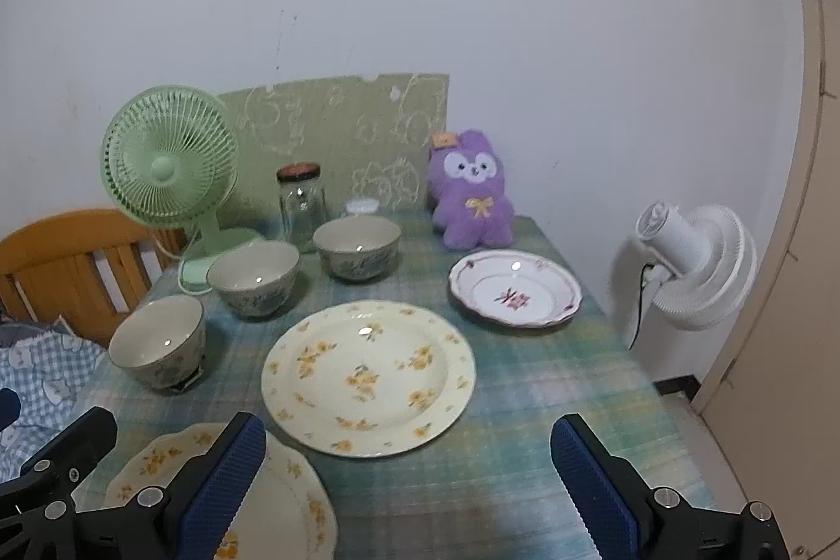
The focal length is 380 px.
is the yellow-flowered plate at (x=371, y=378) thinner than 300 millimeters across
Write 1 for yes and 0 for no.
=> 1
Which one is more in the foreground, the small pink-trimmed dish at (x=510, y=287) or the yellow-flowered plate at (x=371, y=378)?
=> yellow-flowered plate
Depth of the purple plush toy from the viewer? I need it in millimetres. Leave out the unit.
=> 586
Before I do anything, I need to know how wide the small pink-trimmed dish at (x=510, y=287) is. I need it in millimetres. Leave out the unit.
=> 175
